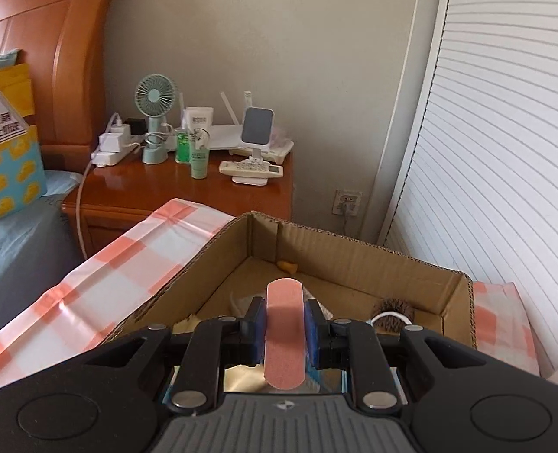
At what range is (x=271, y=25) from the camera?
731 millimetres

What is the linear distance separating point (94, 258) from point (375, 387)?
0.401 meters

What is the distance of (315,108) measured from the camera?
86.2 cm

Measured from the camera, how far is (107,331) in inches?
11.09

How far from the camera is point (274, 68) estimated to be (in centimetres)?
79.8

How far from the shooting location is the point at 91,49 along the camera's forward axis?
594 millimetres

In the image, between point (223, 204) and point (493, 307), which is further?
point (223, 204)

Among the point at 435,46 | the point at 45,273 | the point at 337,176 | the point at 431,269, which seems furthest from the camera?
the point at 337,176

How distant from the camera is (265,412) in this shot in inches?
2.03

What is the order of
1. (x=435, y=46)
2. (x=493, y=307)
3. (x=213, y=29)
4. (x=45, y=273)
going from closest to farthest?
(x=493, y=307) < (x=45, y=273) < (x=435, y=46) < (x=213, y=29)

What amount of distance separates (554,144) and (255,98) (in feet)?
2.413

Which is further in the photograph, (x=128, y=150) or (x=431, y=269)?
(x=128, y=150)

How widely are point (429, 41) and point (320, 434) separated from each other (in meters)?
0.936

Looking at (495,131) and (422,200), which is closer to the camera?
(495,131)

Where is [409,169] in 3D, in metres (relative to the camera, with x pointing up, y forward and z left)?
(0.167, 0.872, -0.376)

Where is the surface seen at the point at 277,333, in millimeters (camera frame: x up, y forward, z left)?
(-47, 136, 1)

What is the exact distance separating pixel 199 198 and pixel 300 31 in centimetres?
51.8

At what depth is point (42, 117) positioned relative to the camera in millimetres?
647

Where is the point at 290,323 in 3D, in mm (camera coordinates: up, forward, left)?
(-43, 139, -5)

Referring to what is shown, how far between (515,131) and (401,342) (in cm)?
51.7

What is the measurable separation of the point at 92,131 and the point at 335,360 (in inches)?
32.45

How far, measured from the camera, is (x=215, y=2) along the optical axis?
2.271ft

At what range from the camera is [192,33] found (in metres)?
0.740
